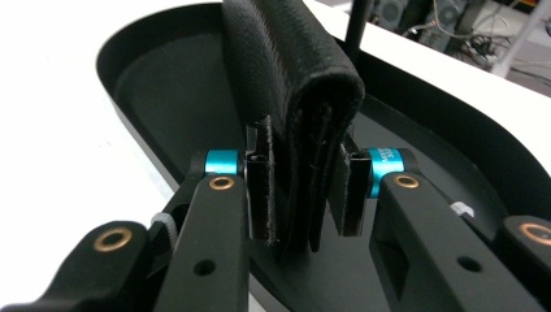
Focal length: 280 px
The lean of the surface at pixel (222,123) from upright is 87°.
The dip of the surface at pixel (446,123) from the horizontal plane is 82°.
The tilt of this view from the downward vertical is 43°.
